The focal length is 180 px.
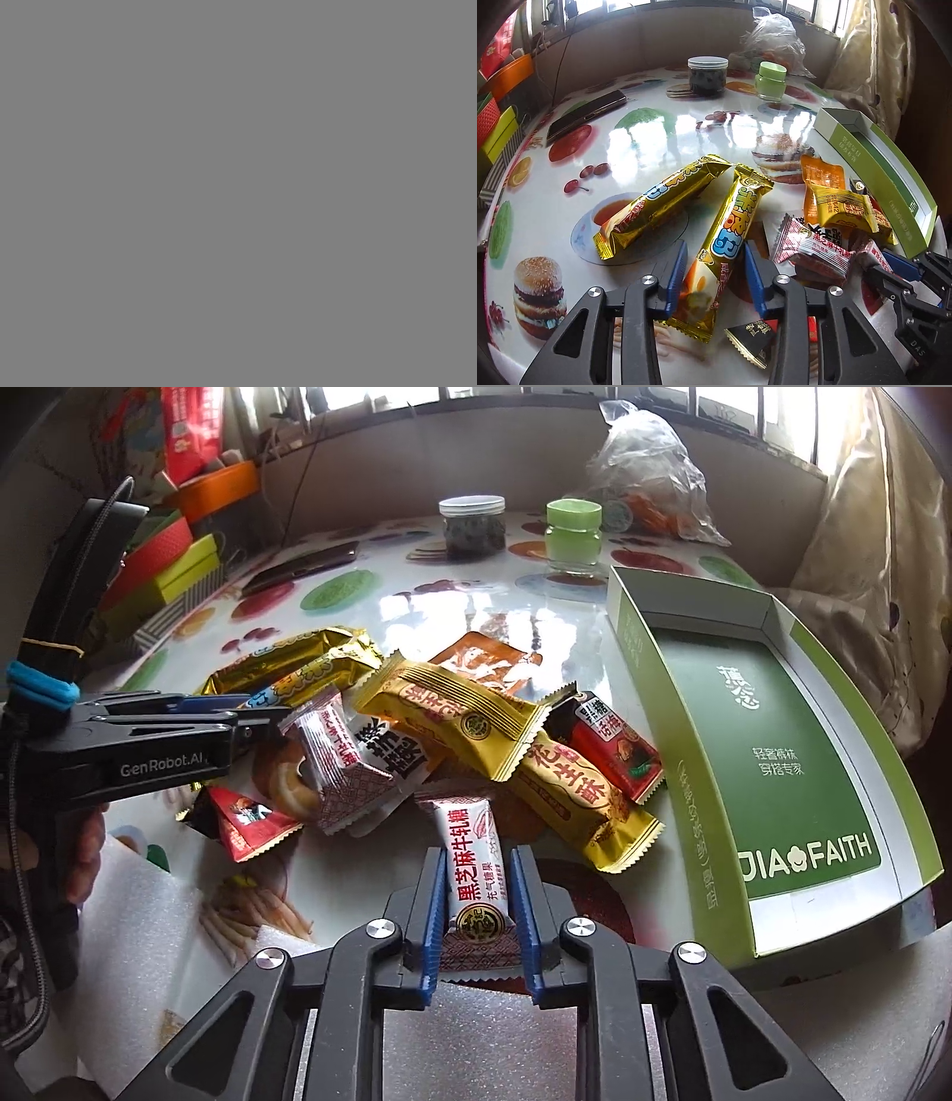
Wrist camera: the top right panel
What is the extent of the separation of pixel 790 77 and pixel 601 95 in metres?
0.48

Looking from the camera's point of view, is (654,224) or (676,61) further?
(676,61)

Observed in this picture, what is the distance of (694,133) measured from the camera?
207mm

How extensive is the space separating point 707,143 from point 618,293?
17.0cm

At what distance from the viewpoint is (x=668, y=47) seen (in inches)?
14.81

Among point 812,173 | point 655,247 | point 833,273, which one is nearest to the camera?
point 833,273

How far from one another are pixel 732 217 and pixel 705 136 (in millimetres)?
122

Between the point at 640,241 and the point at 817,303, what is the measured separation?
0.12m

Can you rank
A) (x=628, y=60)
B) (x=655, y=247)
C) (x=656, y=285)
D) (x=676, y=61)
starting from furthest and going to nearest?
(x=676, y=61), (x=628, y=60), (x=655, y=247), (x=656, y=285)

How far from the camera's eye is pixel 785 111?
259mm

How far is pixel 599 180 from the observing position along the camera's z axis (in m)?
0.16

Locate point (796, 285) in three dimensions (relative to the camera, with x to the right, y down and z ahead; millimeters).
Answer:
(38, 40, 70)

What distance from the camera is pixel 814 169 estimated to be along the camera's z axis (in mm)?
160

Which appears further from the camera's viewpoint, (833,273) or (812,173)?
(812,173)

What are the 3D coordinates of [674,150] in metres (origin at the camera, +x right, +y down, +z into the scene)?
(-0.041, -0.053, 0.189)

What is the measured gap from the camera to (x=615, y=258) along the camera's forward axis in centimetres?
12.1

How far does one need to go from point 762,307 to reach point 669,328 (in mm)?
72

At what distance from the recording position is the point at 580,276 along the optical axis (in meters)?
0.11

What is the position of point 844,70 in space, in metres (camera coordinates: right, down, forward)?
(0.535, -0.527, 0.452)

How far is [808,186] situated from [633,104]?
0.29 metres

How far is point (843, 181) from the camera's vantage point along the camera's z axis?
0.497 feet

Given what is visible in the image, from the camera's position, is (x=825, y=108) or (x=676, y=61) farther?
(x=676, y=61)

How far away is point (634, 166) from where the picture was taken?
0.17 m
